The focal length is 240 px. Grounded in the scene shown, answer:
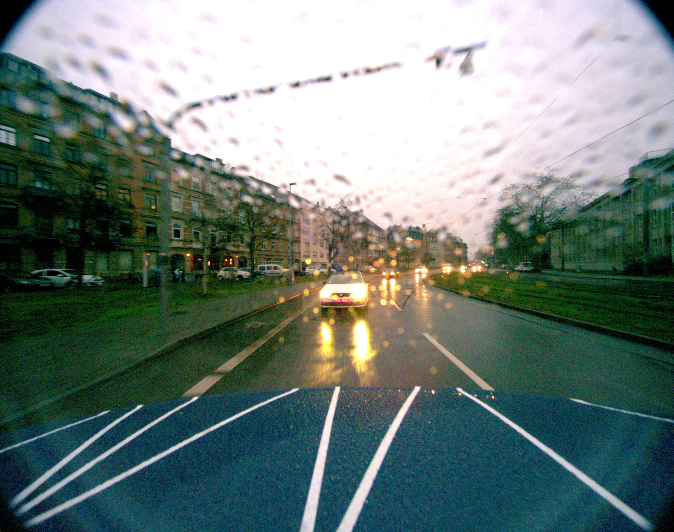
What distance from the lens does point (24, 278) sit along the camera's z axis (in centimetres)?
1354

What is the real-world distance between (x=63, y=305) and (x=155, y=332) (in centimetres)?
897

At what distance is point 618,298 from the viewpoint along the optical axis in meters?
10.1

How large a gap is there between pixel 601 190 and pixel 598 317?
44256 millimetres

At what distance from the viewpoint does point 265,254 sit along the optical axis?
147 ft

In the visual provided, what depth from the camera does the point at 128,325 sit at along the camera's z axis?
22.1 feet

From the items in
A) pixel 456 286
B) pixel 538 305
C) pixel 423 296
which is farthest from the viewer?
pixel 456 286

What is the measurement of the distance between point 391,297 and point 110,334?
36.7ft

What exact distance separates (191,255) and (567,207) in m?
57.7

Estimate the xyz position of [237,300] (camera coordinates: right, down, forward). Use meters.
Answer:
(-5.01, 1.58, 11.81)

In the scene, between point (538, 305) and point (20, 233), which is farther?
point (20, 233)

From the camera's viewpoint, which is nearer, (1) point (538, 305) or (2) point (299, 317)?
(2) point (299, 317)

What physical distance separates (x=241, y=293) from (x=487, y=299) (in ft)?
44.1

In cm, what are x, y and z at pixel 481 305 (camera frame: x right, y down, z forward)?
(558, 145, 924)

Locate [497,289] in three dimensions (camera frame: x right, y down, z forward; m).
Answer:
(9.67, 1.28, 14.39)

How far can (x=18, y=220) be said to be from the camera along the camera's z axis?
2390cm

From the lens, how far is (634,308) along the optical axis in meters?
7.97

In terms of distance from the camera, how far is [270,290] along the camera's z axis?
16702 mm

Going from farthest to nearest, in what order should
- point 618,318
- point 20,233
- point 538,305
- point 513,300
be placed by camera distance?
point 20,233, point 513,300, point 538,305, point 618,318

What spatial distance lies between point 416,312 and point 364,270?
4663 cm

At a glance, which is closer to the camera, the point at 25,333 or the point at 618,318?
the point at 25,333

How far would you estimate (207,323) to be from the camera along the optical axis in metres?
7.22

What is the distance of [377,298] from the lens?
41.4 ft
